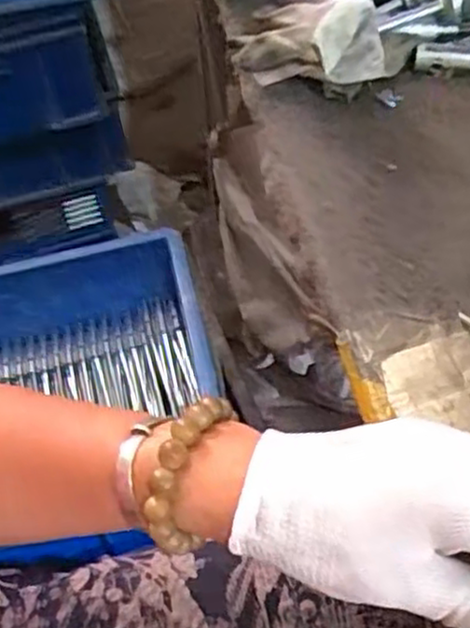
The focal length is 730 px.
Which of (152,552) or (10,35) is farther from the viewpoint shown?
(10,35)

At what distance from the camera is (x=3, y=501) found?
32.7 centimetres

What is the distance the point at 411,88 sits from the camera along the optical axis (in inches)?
20.11

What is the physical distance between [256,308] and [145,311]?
0.966 feet

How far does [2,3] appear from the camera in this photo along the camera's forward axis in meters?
0.830

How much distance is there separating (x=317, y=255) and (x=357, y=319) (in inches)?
1.96

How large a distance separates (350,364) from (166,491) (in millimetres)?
136

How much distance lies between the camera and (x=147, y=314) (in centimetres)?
72.7

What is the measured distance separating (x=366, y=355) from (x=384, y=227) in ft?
0.303

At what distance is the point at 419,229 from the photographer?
0.431 m

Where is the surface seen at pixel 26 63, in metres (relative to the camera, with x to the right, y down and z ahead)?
(-0.235, -0.278, 0.857)

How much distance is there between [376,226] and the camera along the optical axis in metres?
0.437

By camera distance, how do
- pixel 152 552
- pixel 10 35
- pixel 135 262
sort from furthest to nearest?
pixel 10 35
pixel 135 262
pixel 152 552

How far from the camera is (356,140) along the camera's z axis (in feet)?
1.588

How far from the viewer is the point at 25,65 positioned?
0.858 meters

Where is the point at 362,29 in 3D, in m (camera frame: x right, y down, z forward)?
(0.081, -0.177, 0.482)

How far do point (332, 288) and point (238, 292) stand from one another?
0.644 metres

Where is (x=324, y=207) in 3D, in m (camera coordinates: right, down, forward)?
(0.055, -0.063, 0.452)

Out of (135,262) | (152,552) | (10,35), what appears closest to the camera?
(152,552)

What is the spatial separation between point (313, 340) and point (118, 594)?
0.493 meters

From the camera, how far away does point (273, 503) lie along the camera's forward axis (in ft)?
0.921
